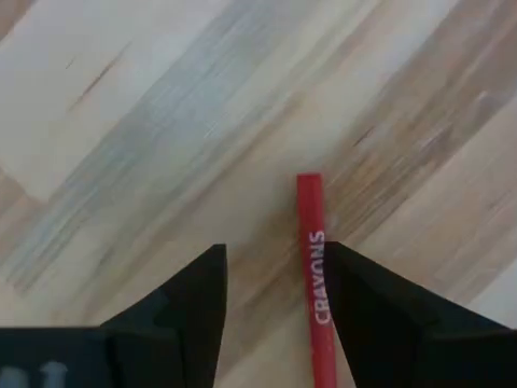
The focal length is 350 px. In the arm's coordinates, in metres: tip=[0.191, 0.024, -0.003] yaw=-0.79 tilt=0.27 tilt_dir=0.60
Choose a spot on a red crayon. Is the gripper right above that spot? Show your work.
Red crayon: pixel (312, 268)
Where the gripper would land: (269, 250)
Error right in the picture ~ 0.013 m
Error up in the picture ~ -0.004 m
Picture right, in the arm's axes = (cos(yaw), sin(yaw)) = (cos(-0.79), sin(-0.79)) = (0.704, -0.710)
Picture up, in the arm's axes = (-sin(yaw), cos(yaw)) = (0.710, 0.704)
Move = error right * picture right + error up * picture up = 0.013 * (0.704, -0.710) + (-0.004) * (0.710, 0.704) = (0.006, -0.012) m
Goal = tip + move = (0.191, 0.024) + (0.006, -0.012) = (0.197, 0.012) m
Length of the move = sqrt(0.006**2 + (-0.012)**2) = 0.013 m
Lined up (within 0.02 m)? 0.013 < 0.02, so yes
